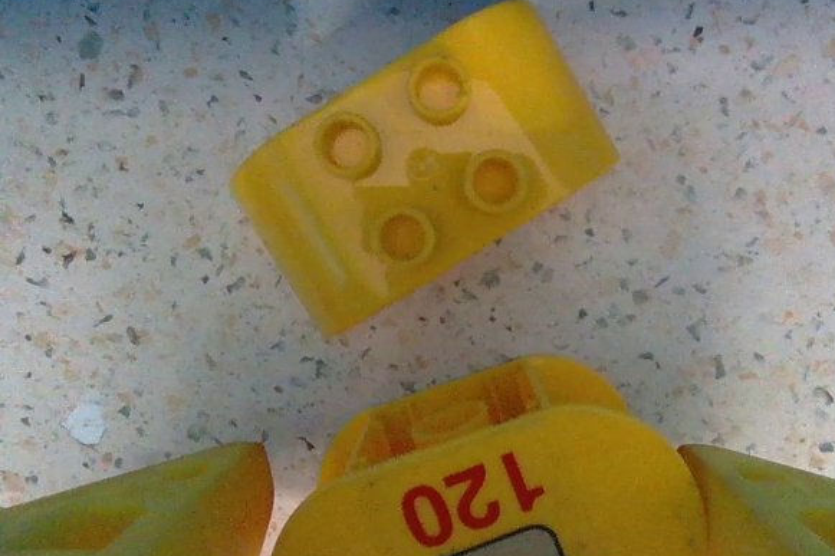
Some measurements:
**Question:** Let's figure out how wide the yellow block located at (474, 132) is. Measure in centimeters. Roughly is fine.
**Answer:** 3 centimeters

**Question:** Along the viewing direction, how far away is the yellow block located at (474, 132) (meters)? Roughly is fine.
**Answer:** 0.09 meters

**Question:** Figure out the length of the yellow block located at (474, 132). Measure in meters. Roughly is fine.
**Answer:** 0.06 meters

